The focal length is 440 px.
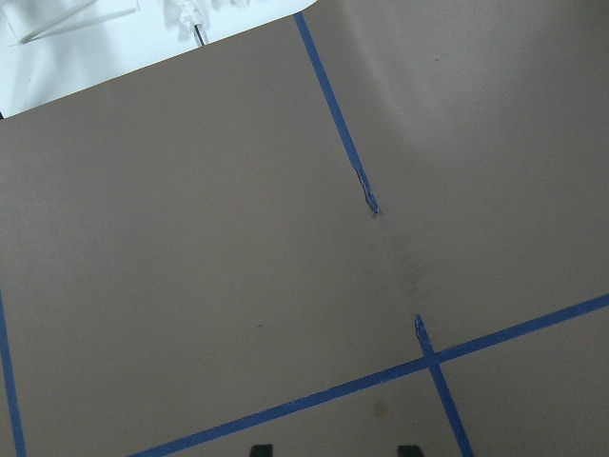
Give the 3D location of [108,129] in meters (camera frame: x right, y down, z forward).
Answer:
(-0.221, -0.114, 0.498)

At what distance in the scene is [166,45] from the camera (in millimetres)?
618

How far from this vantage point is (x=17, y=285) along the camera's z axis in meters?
0.467

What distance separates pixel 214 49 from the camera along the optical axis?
19.93 inches

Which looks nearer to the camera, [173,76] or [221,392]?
[221,392]

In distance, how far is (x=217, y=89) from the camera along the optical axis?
49.5 centimetres

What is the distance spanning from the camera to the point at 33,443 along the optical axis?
42.9cm

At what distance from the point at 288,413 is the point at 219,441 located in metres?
0.070

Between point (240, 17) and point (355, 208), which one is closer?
point (355, 208)

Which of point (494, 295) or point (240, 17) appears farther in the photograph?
point (240, 17)

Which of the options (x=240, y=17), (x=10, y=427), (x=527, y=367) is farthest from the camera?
(x=240, y=17)

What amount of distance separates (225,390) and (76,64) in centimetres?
50.6

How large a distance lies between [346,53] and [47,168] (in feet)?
1.172

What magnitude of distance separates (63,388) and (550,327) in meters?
0.470

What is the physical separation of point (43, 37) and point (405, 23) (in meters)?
0.521

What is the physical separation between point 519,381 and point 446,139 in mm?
240

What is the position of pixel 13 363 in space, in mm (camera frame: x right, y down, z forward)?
(-297, 135, 449)

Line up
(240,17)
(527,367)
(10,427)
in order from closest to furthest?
(527,367) < (10,427) < (240,17)

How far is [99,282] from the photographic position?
0.459 m

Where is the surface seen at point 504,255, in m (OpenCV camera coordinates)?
(0.190, 0.023, 0.422)

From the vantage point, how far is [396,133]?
1.513 ft

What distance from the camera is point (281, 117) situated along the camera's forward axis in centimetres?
47.9

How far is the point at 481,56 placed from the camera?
1.543ft
